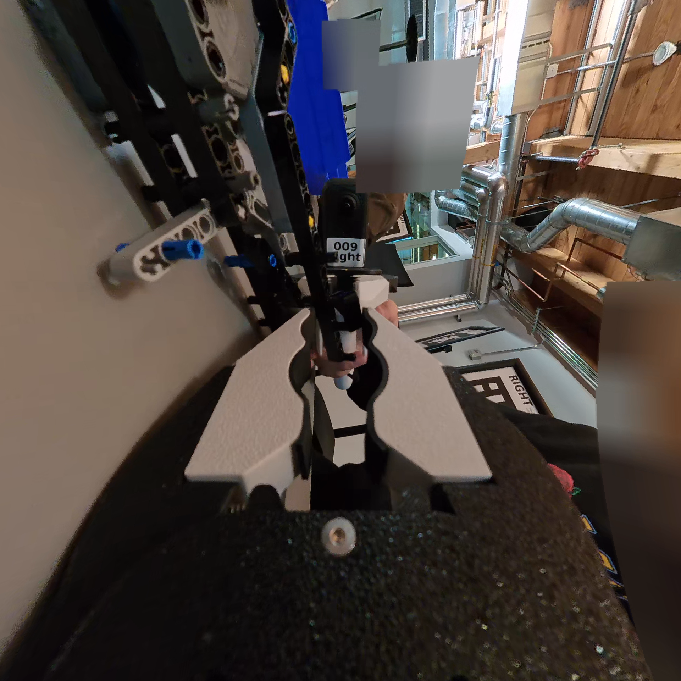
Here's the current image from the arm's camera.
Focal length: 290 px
When point 55,255 and point 468,236 are compared by camera distance, the farther is point 468,236.
The depth of point 666,145 is 2.16 m.
The camera is separated from point 571,231 by 3.35 m.
Point 466,299 sits 4.08 m from the camera.
Out of point 389,249 and point 136,159, the one further from the camera is point 389,249.
